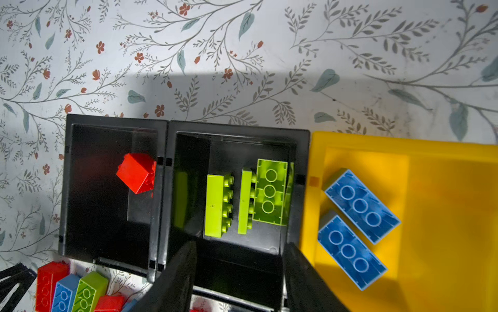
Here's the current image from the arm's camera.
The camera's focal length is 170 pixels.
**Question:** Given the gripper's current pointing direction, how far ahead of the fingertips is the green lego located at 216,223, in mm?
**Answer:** ~77 mm

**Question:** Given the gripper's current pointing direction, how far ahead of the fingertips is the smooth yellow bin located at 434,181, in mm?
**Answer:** ~63 mm

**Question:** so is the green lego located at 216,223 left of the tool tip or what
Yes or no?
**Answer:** Yes

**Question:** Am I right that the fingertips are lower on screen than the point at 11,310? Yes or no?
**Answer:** No

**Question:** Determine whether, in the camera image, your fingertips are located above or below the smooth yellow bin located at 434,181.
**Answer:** Below

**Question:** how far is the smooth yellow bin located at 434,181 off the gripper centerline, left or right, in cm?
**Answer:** Right: 17 cm

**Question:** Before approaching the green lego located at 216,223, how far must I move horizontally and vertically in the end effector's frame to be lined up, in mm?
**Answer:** Left: 28 mm, down: 63 mm

